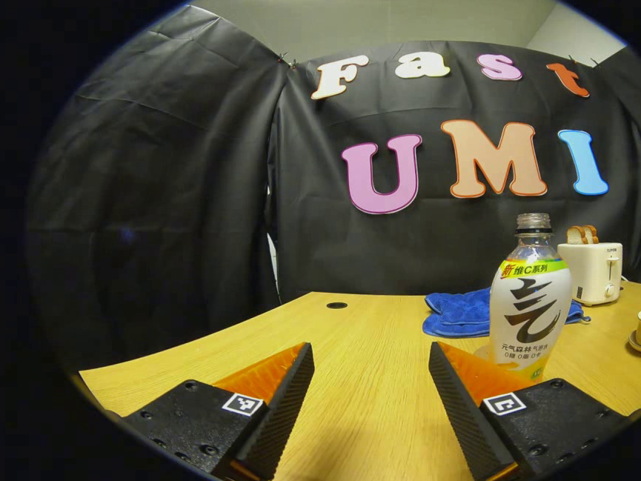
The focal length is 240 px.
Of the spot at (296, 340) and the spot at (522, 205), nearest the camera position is the spot at (296, 340).
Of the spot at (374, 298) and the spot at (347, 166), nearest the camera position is the spot at (374, 298).
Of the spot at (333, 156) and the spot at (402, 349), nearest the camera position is the spot at (402, 349).
